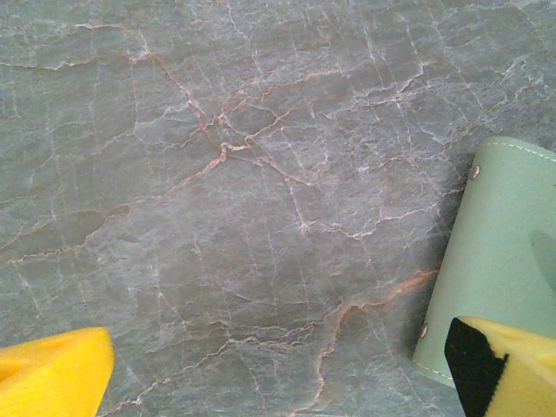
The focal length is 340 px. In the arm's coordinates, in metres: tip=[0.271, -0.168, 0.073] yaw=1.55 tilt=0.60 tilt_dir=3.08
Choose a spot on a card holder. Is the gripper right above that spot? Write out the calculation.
Card holder: pixel (495, 261)
Where the gripper would land: (276, 306)
Error right in the image ≈ 0.092 m
Error up in the image ≈ 0.019 m
Image right, in the arm's axes = (cos(yaw), sin(yaw)) = (cos(1.55), sin(1.55)) = (0.021, 1.000)
Image up, in the arm's axes = (-sin(yaw), cos(yaw)) = (-1.000, 0.021)
Move = error right × image right + error up × image up = 0.092 × (0.021, 1.000) + 0.019 × (-1.000, 0.021) = (-0.017, 0.092) m
New position = tip + move = (0.271, -0.168) + (-0.017, 0.092) = (0.254, -0.076) m
Length of the move = √((-0.017)² + 0.092²) = 0.094 m
Lined up (within 0.02 m)? 0.094 ≥ 0.02, so no
